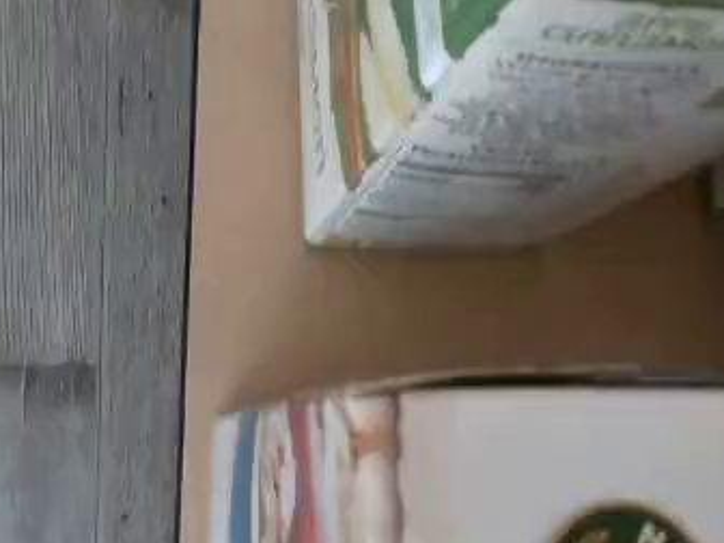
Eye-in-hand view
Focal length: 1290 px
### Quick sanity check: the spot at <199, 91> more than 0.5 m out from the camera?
no

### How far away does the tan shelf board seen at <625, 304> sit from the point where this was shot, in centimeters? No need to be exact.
~35 cm

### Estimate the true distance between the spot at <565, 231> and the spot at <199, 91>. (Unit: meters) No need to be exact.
~0.10 m

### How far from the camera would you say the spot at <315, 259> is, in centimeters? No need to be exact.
~34 cm

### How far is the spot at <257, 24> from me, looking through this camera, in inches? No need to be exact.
~14 in

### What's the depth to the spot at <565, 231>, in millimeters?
~345 mm

